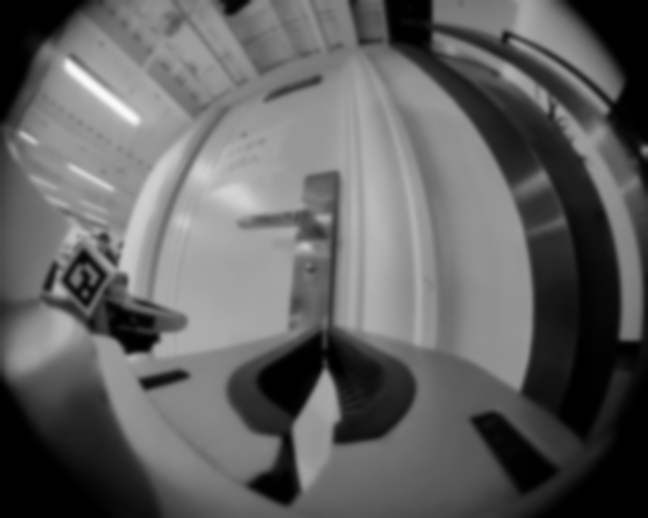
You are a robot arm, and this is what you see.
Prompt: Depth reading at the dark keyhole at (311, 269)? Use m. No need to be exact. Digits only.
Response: 0.25

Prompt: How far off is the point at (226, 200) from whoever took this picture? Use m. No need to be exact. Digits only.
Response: 0.39

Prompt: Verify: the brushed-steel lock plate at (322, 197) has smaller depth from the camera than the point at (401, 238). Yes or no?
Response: No

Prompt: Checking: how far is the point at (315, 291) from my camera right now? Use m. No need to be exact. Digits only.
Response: 0.24

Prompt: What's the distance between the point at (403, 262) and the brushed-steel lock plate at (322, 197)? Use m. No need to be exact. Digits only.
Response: 0.19

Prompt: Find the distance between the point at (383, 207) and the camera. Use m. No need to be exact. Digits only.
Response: 0.21

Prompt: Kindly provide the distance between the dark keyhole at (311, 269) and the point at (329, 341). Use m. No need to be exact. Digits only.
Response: 0.16

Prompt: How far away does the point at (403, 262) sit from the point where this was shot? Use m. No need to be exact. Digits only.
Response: 0.18

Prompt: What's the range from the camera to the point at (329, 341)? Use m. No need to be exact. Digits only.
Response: 0.10

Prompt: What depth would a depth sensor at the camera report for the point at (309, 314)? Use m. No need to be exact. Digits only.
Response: 0.23

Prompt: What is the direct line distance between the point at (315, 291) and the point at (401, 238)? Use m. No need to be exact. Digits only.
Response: 0.15

